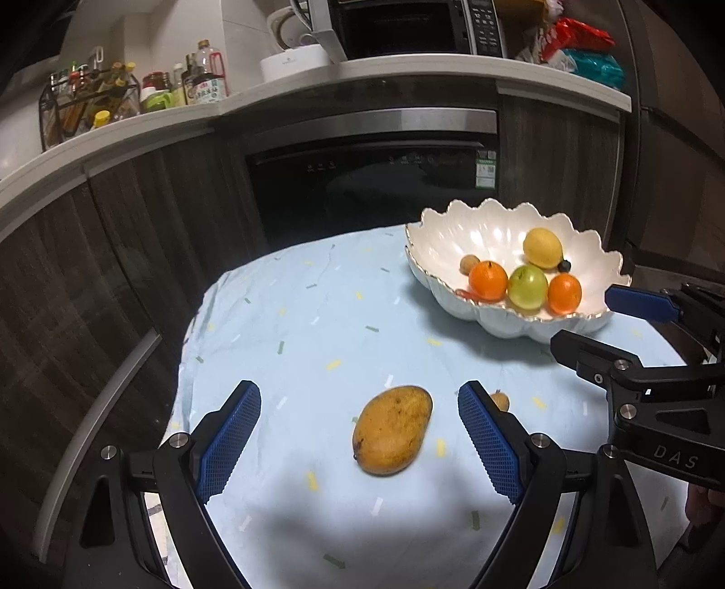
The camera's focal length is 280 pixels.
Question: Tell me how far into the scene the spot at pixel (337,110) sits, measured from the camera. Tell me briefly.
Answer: It's about 477mm away.

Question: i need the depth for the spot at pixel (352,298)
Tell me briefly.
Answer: It's roughly 336mm from the lens.

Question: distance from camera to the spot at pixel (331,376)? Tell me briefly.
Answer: Its depth is about 248mm.

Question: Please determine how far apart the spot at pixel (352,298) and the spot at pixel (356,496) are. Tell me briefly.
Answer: 226mm or so.

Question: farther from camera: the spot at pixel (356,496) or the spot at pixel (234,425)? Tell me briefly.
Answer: The spot at pixel (356,496), by depth.

